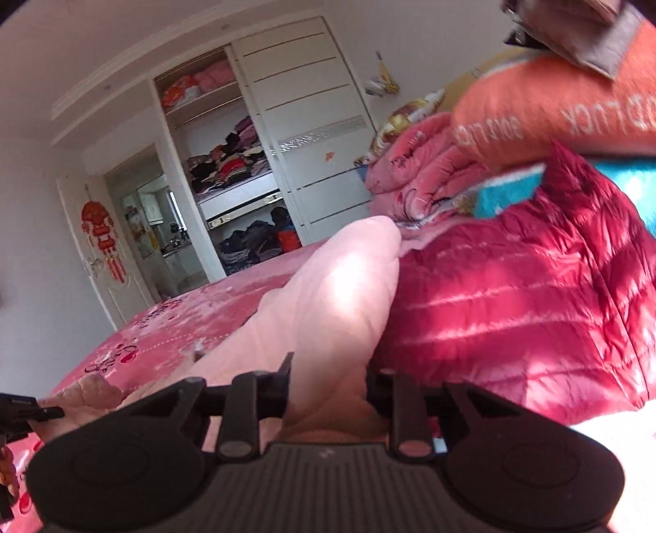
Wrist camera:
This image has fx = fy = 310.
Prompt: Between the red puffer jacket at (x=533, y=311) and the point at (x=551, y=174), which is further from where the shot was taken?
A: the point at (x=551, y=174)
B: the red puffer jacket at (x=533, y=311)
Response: A: the point at (x=551, y=174)

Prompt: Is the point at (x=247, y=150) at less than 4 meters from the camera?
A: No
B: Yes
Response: B: Yes

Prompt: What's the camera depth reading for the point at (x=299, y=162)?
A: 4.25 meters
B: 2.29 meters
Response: B: 2.29 meters

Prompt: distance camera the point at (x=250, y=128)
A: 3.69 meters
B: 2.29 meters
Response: B: 2.29 meters

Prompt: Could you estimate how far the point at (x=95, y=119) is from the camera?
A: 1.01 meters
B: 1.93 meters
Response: B: 1.93 meters

